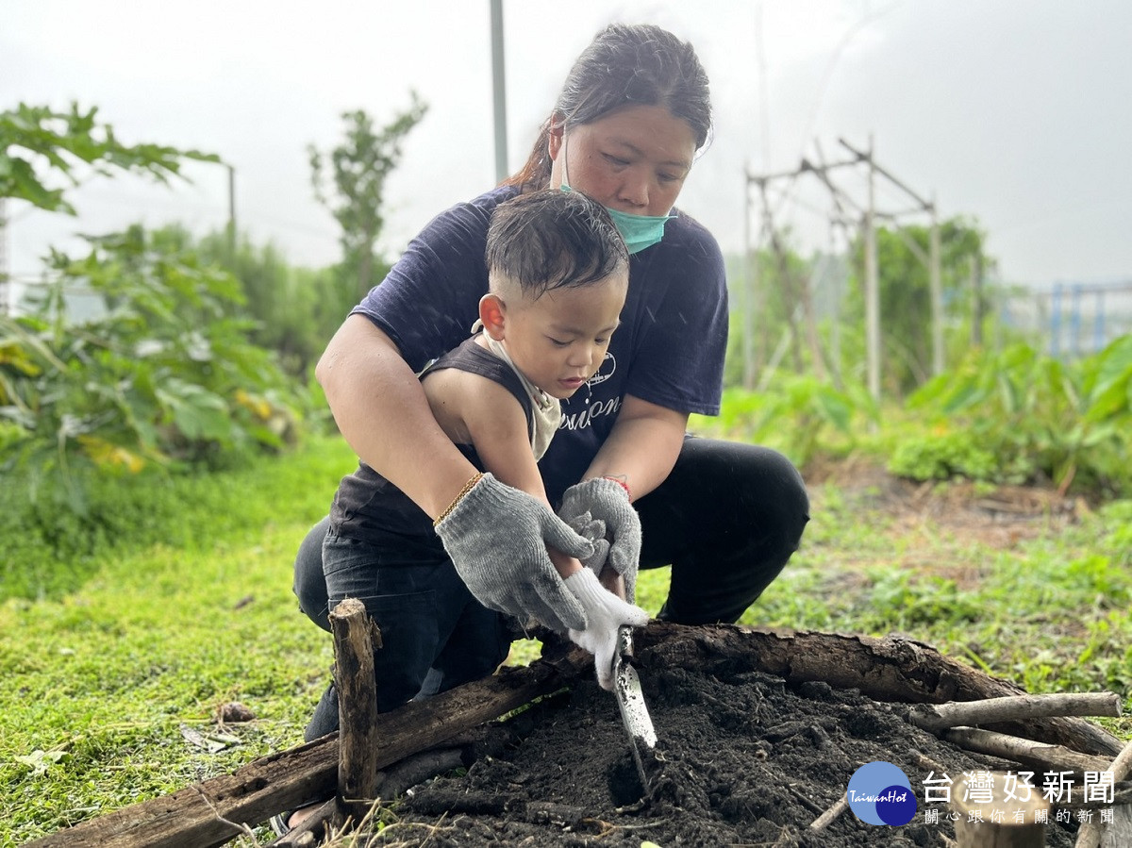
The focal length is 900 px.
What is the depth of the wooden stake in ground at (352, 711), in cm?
136.2
